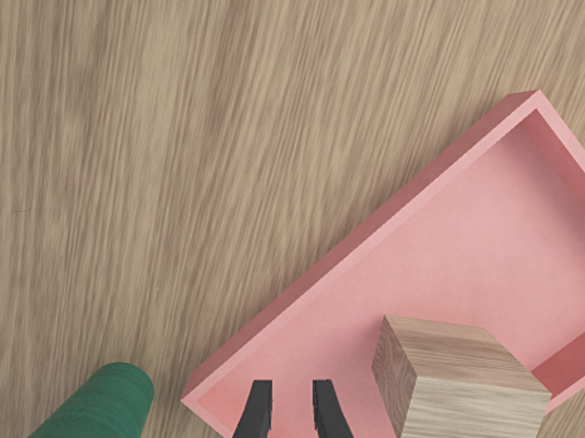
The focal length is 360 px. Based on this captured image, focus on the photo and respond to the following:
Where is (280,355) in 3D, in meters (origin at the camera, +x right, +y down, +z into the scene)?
(-0.009, 0.105, 0.276)

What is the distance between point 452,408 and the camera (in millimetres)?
207

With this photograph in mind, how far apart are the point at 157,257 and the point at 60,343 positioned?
0.343 ft

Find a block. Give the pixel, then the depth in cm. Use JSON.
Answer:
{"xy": [456, 388], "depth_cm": 20.4}

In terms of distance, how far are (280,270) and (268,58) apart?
0.476 ft

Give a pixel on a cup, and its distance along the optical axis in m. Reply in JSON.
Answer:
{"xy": [97, 416], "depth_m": 0.221}

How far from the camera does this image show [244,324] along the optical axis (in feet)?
0.89

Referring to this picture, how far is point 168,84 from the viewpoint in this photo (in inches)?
9.07

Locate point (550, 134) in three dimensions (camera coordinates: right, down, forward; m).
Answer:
(0.157, -0.051, 0.218)

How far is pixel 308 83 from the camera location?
0.23 metres

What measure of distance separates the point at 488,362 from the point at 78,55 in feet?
1.06

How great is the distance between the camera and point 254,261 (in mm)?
261

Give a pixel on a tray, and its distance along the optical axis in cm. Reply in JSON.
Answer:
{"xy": [442, 265], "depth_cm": 26.1}

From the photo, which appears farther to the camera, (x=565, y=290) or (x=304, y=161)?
(x=565, y=290)

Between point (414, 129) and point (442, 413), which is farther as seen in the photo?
point (414, 129)

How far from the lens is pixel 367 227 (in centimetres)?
24.0

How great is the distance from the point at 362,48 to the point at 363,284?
16.1cm

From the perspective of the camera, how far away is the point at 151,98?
0.23 meters

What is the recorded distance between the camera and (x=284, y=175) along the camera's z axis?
0.807ft
